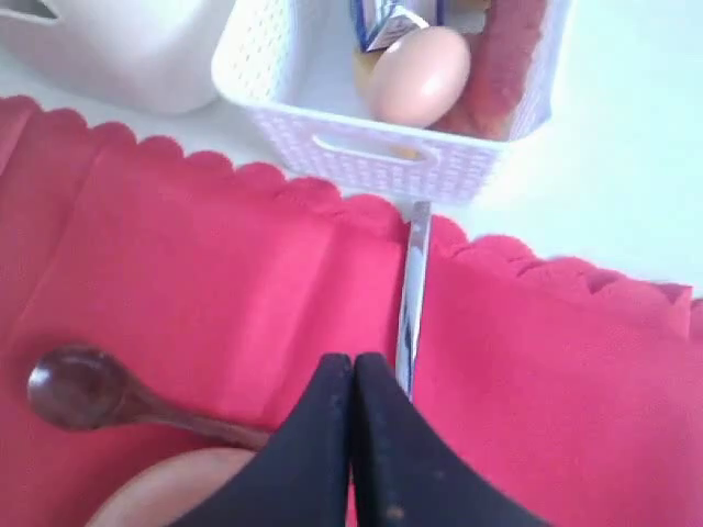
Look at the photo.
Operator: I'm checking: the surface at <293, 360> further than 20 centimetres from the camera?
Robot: yes
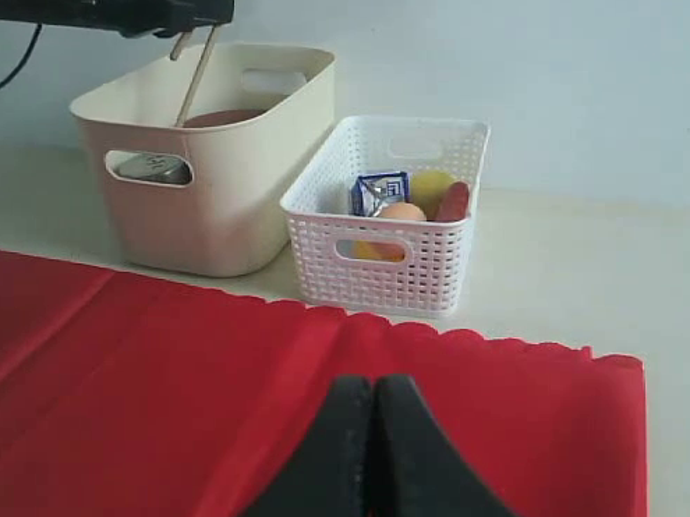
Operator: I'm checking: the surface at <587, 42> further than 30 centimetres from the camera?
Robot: yes
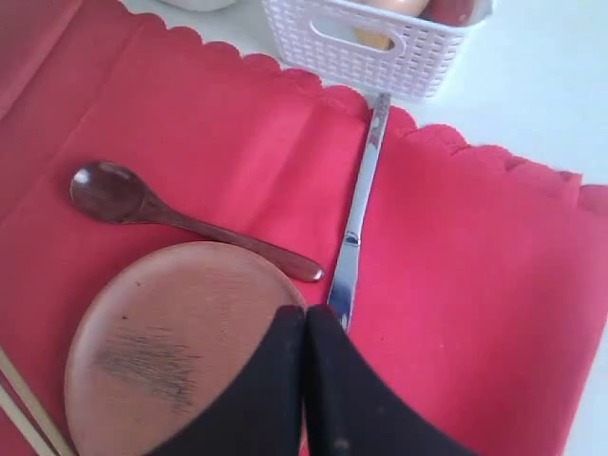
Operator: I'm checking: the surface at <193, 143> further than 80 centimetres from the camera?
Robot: no
